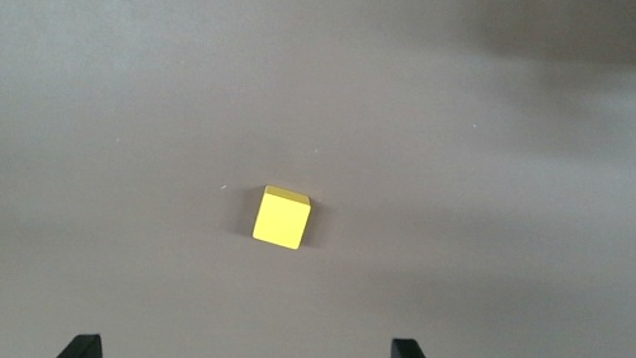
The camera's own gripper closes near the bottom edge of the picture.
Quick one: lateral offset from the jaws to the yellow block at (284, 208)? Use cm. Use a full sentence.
The left-right offset of the yellow block at (284, 208) with respect to the end effector is 1.5 centimeters to the right.
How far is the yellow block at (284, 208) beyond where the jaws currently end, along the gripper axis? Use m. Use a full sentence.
The forward distance from the fingertips along the tool axis to the yellow block at (284, 208) is 0.346 meters.
